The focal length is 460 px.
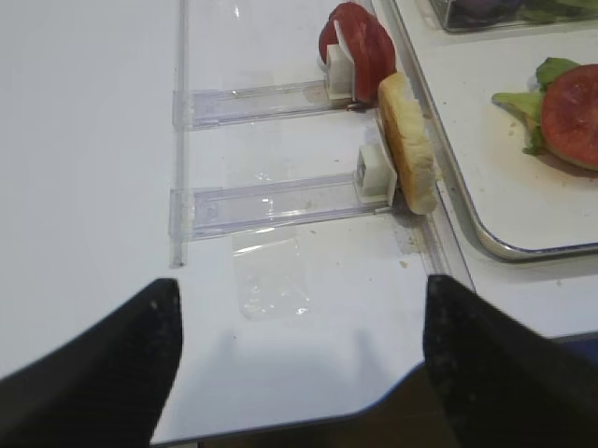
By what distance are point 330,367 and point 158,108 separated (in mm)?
251

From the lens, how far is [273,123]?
371 mm

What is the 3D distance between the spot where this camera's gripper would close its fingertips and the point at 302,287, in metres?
0.17

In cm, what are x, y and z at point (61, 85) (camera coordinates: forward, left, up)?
(40.4, 20.9, 10.3)

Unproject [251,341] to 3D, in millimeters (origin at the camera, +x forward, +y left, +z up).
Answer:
(275, 29, -83)

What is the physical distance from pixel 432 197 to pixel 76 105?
0.30 metres

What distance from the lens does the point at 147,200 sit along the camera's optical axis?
1.095 ft

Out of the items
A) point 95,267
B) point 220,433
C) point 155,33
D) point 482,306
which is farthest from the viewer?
point 155,33

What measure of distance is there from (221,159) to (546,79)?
0.844 feet

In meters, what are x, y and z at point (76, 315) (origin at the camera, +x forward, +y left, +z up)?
(0.288, 0.140, -0.071)

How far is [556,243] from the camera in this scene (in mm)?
303

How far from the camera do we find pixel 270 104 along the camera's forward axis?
15.11 inches

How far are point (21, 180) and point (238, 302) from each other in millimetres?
198

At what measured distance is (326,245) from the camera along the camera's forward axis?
30.9 cm

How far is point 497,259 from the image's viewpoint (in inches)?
11.80

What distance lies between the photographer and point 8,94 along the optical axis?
0.40m

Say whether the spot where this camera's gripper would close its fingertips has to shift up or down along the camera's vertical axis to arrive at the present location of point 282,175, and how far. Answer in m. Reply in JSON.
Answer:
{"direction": "up", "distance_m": 0.049}

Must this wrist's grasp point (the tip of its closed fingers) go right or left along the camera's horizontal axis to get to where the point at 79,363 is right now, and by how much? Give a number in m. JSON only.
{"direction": "left", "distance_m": 0.038}

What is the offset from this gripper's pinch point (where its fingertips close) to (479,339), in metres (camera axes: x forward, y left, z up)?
(-0.033, -0.033, 0.002)

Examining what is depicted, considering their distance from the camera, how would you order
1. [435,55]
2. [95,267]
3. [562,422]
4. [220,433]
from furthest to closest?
1. [435,55]
2. [95,267]
3. [220,433]
4. [562,422]

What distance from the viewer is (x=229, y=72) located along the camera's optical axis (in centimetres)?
40.6

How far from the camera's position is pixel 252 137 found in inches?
14.33

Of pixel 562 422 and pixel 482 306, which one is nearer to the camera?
pixel 562 422

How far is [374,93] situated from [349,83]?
2.1 centimetres

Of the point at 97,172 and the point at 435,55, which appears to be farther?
the point at 435,55

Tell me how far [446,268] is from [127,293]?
20.6cm

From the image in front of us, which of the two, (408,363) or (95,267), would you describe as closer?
(408,363)
